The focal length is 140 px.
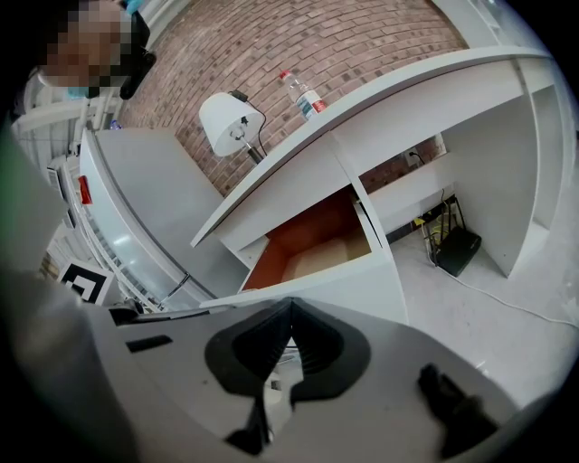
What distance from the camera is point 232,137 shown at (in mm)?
415

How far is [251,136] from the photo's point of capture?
458 mm

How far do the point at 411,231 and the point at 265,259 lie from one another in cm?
91.1

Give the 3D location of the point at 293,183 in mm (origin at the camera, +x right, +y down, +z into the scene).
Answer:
(1, -72, 200)

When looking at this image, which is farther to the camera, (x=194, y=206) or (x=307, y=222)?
(x=194, y=206)

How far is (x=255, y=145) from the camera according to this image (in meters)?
0.658

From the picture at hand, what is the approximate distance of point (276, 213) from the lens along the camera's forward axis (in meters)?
0.239

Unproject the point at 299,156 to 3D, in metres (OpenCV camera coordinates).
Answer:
(0.009, -0.103, 0.176)

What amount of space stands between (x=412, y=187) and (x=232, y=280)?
3.020ft

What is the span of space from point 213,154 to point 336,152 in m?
0.857

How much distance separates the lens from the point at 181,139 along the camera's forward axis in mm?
660

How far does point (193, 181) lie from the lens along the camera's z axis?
0.615 metres

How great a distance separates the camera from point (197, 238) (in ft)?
0.785

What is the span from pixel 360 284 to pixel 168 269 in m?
0.548

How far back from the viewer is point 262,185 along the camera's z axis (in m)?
0.212

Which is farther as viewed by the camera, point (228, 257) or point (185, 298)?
point (228, 257)

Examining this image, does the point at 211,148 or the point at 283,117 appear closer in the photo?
the point at 283,117

